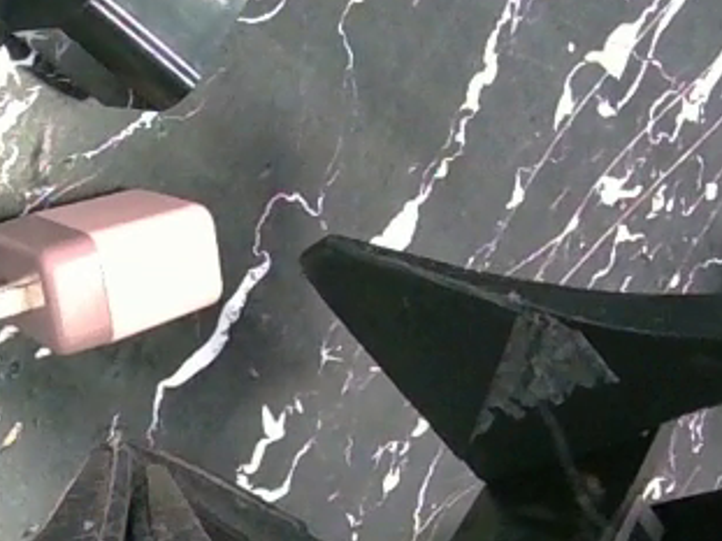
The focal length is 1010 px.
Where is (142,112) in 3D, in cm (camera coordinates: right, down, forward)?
(-5.8, -4.2, 26.5)

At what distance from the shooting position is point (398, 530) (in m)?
0.355

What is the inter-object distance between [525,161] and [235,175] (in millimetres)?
114

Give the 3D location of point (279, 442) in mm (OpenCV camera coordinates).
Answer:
(-26, 54, 315)

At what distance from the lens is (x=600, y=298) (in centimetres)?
24.2

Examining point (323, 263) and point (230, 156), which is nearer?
point (323, 263)

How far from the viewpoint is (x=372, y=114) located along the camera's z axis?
0.313m

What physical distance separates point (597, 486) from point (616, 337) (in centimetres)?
3.4

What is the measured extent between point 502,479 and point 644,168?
0.168m

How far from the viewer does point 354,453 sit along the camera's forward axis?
336 millimetres

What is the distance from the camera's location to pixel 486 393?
0.836ft

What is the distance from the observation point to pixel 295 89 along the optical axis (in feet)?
0.964

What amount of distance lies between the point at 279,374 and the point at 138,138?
0.088 meters

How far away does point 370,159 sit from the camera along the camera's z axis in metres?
0.315

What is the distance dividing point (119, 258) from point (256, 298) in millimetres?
82

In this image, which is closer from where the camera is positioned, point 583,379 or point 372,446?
point 583,379

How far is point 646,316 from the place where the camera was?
0.235 m

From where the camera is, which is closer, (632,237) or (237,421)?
(237,421)

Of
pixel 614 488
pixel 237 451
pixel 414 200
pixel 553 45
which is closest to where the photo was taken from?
pixel 614 488

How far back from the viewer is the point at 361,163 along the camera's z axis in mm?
314

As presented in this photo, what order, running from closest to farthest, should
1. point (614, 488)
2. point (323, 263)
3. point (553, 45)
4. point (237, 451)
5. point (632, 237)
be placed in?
point (614, 488), point (323, 263), point (237, 451), point (553, 45), point (632, 237)

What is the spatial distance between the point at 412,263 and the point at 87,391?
3.76 inches

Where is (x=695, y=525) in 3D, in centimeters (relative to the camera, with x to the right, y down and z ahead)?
(6.8, 5.4, 22.4)
